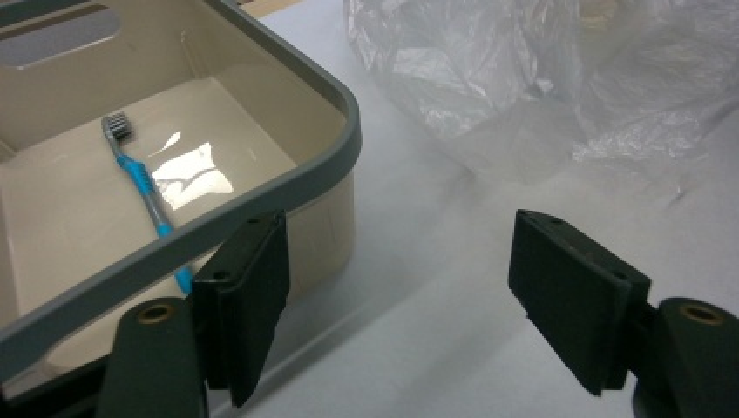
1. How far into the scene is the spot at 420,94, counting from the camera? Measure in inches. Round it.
The z-distance from the camera to the spot at 420,94 is 12 inches.
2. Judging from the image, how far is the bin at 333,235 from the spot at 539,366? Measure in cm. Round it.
The 3D distance between the bin at 333,235 and the spot at 539,366 comes to 11 centimeters.
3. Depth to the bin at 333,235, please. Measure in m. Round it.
The camera sees the bin at 333,235 at a depth of 0.18 meters.
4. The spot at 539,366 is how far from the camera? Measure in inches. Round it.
In camera coordinates, the spot at 539,366 has a depth of 7 inches.
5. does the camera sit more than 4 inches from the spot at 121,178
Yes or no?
Yes.
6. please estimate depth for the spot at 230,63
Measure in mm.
In camera coordinates, the spot at 230,63 has a depth of 271 millimeters.
